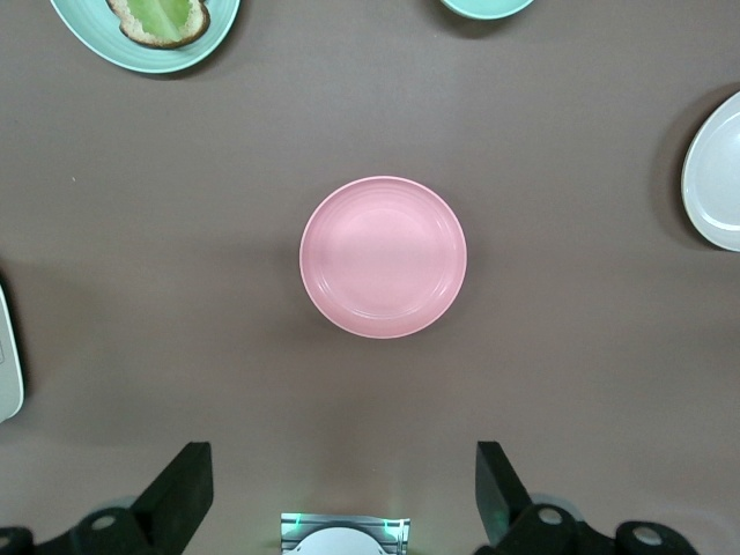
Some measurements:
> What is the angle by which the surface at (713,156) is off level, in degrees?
4 deg
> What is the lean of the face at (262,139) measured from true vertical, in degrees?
90 deg
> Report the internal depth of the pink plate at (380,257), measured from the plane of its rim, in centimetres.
2.0 centimetres
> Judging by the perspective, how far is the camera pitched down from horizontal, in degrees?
74 deg
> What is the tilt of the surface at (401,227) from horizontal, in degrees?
1 deg
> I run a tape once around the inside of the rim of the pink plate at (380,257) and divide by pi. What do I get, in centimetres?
18.6 centimetres
